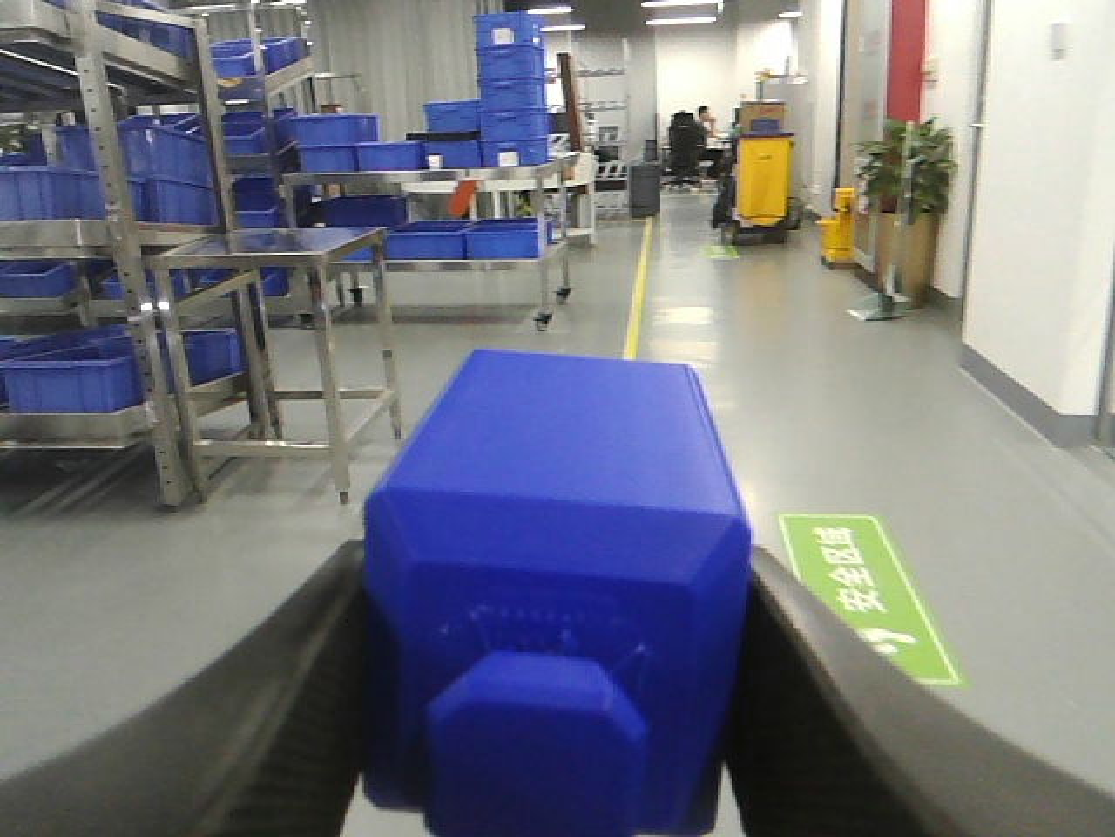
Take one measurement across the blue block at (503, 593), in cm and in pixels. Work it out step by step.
Physical span ~ 4.4 cm
Edge pixels: (366, 593), (747, 595)
Span in pixels = sqrt((747 - 366)**2 + (595 - 593)**2) = 381 px
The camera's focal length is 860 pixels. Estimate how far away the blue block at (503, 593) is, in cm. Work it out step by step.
Depth = focal length * physical span / span in pixels = 860 * 4.4 / 381 = 9.9 cm
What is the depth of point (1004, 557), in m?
2.07
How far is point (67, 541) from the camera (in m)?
2.52
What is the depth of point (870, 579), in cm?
197.6
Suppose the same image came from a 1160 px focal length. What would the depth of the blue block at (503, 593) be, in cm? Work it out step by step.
Depth = focal length * physical span / span in pixels = 1160 * 4.4 / 381 = 13.4 cm
